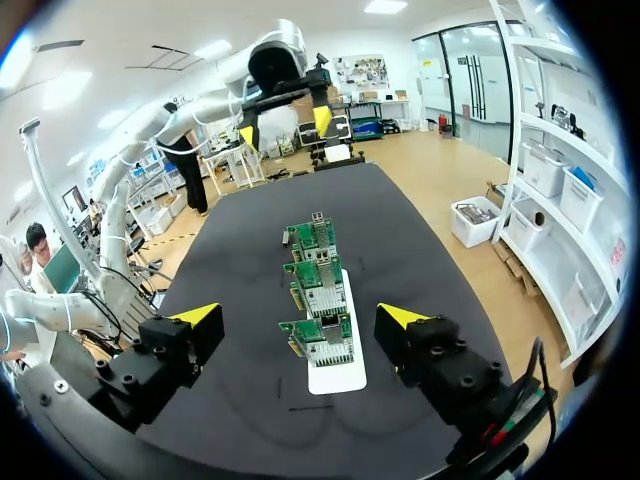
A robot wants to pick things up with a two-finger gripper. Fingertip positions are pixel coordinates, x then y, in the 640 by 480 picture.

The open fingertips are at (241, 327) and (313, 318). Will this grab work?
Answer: No

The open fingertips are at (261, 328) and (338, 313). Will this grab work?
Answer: No

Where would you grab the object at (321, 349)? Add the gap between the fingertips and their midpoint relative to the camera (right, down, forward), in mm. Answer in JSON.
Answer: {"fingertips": [[278, 340], [363, 329]], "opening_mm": 83, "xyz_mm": [11, 96, 183]}

